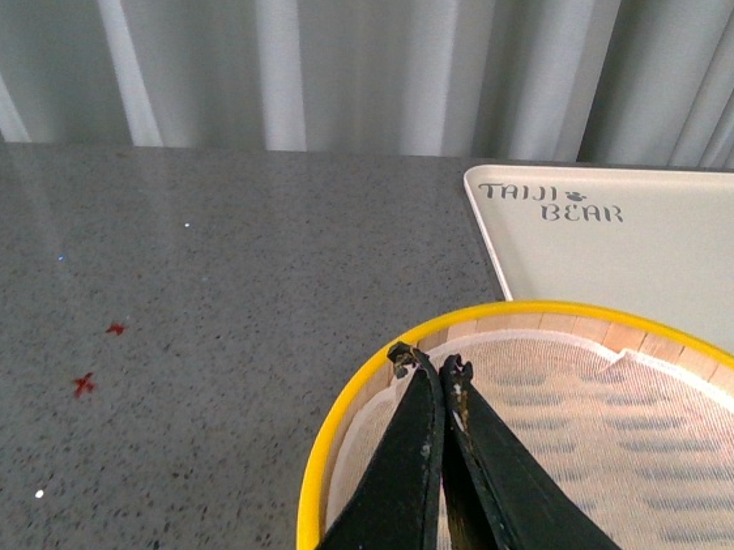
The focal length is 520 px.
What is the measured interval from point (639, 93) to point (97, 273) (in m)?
0.544

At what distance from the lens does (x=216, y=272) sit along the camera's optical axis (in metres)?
0.396

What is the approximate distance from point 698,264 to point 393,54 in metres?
0.348

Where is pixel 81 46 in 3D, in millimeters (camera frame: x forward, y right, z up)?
(537, -292, 234)

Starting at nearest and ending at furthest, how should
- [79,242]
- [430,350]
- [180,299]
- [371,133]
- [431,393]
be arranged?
[431,393] → [430,350] → [180,299] → [79,242] → [371,133]

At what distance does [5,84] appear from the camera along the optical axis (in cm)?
52.8

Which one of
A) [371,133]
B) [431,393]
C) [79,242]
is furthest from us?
[371,133]

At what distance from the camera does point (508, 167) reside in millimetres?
557

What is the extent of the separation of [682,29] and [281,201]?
0.419m

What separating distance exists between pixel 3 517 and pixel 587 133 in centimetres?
61.1

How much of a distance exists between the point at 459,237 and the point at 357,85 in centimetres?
22.0

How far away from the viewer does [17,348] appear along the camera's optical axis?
0.323 meters

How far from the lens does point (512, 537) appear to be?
0.060 metres

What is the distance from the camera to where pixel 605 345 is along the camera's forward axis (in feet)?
0.864

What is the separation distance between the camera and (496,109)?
563 mm

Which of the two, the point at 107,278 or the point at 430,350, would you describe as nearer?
the point at 430,350

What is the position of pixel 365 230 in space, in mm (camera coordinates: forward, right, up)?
(457, -1, 39)

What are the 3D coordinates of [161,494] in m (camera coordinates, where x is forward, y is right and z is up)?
(0.244, -0.095, -0.102)

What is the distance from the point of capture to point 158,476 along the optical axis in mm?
252

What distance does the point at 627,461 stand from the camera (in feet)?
0.753

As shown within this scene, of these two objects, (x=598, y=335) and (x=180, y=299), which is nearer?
(x=598, y=335)

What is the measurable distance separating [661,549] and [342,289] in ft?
0.805

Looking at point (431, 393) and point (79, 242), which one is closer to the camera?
point (431, 393)
